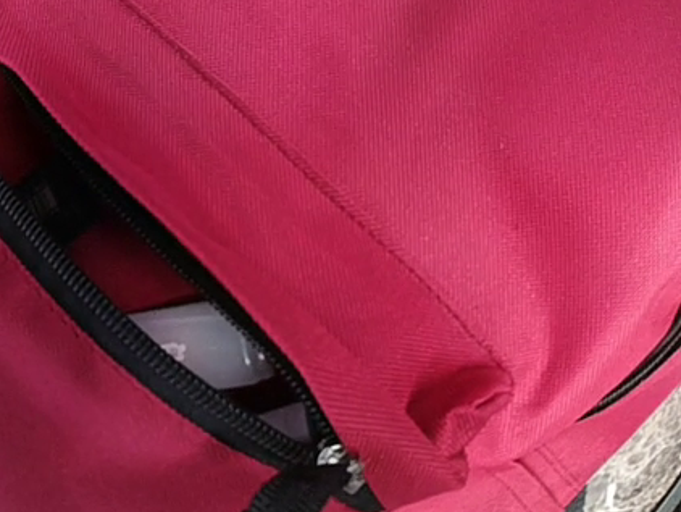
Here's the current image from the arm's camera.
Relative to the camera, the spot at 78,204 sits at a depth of 14.1 cm.
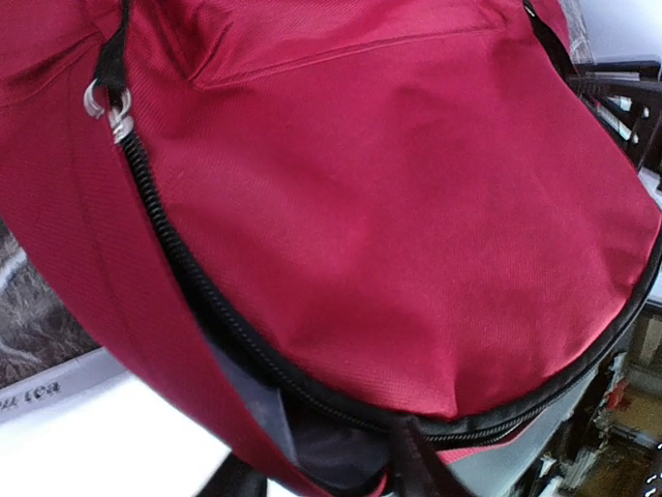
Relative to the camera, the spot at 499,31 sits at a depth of 19.7 cm.
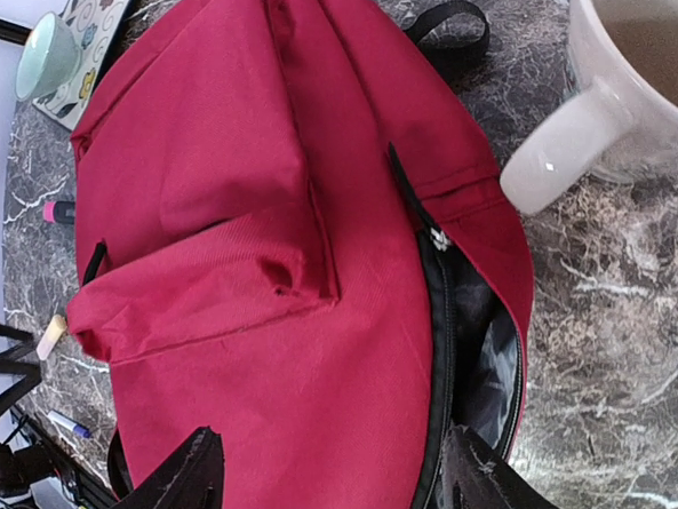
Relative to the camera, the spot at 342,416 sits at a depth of 15.3 cm.
